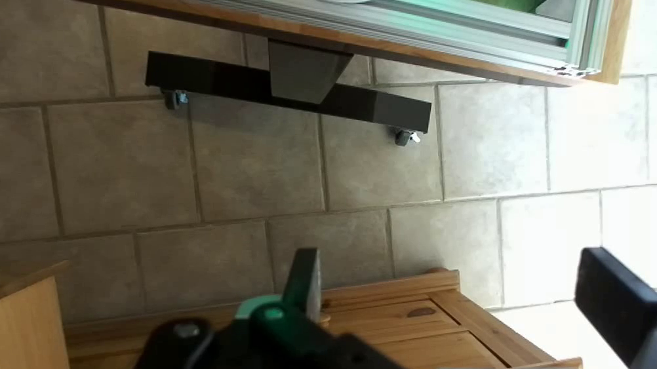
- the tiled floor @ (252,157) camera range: 118.9 centimetres.
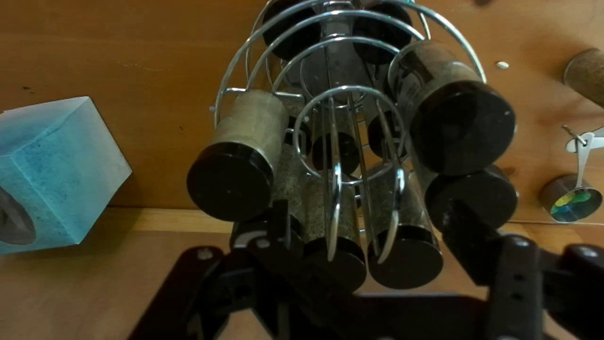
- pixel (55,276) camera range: 40.2 centimetres.
